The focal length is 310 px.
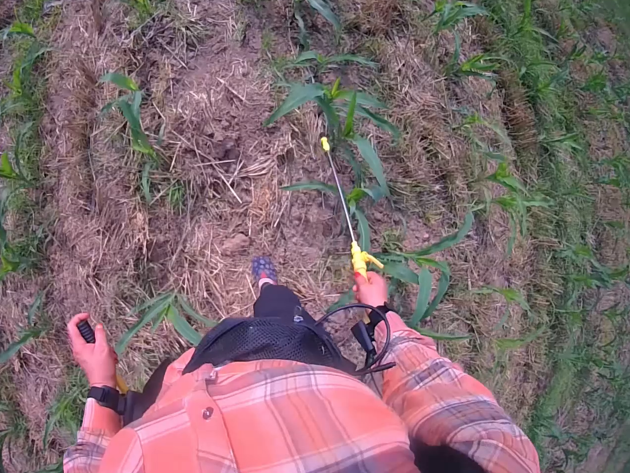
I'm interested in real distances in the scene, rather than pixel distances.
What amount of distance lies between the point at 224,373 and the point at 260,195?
954 millimetres

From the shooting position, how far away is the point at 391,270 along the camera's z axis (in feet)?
3.764

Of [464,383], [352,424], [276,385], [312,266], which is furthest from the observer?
[312,266]

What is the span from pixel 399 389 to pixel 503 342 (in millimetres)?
1405

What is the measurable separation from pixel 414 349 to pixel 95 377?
489 millimetres

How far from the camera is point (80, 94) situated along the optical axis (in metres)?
0.960

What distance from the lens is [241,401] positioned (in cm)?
22.1

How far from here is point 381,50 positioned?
4.009 ft

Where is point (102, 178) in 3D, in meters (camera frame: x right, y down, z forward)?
(-0.878, -0.242, 1.032)

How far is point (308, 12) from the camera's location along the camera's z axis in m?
1.279

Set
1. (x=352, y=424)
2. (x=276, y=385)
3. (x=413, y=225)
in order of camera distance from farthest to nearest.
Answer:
(x=413, y=225) > (x=276, y=385) > (x=352, y=424)

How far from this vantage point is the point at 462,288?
1.397 meters

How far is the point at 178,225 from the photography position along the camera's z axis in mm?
1159

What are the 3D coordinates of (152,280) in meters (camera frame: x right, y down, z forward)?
(-0.656, 0.185, 1.109)

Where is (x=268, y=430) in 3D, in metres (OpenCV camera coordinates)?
(-0.028, 0.146, 0.195)

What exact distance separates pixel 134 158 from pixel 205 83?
18.13 inches

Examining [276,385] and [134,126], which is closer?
[276,385]

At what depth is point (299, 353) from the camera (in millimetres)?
357

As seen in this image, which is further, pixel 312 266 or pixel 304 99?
pixel 312 266

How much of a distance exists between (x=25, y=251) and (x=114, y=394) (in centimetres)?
118.5

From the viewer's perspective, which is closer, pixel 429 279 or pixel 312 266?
pixel 429 279

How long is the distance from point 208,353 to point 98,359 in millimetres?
188

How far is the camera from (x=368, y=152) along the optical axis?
0.969 m
